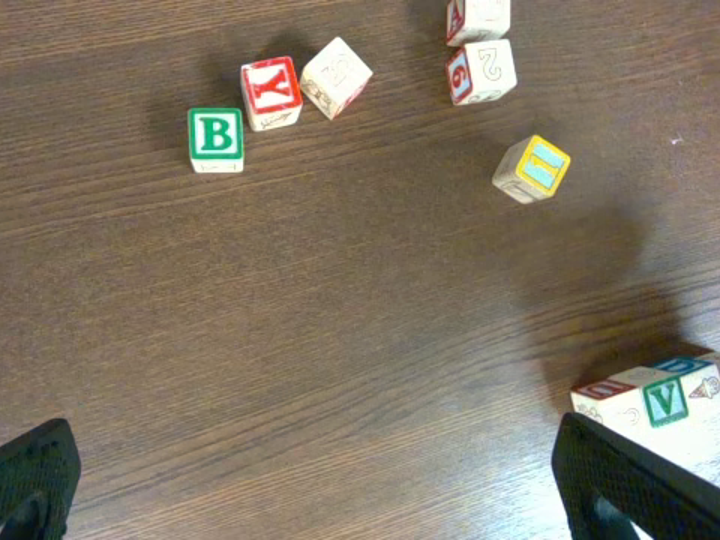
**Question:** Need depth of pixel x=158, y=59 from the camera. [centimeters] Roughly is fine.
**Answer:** Approximately 29 centimeters.

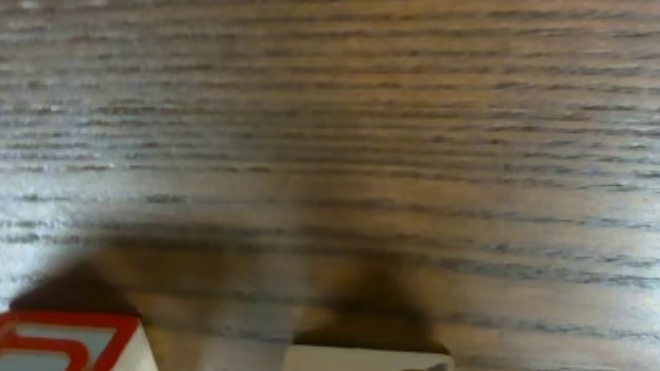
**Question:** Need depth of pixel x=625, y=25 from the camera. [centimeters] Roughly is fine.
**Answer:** Approximately 7 centimeters.

